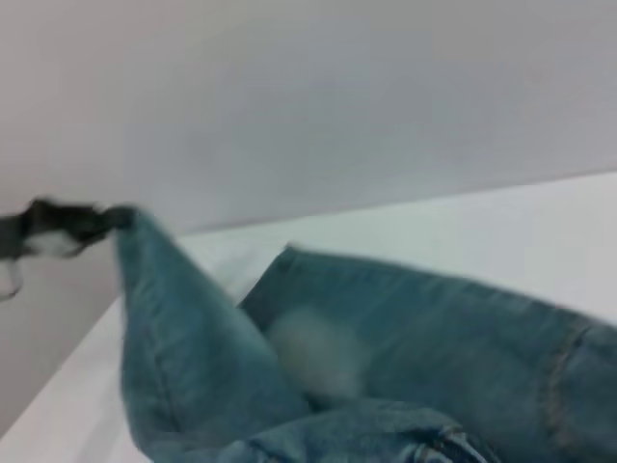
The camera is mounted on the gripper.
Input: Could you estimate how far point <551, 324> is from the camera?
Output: about 0.365m
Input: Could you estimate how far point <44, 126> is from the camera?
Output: about 0.839m
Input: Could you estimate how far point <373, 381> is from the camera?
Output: about 0.432m
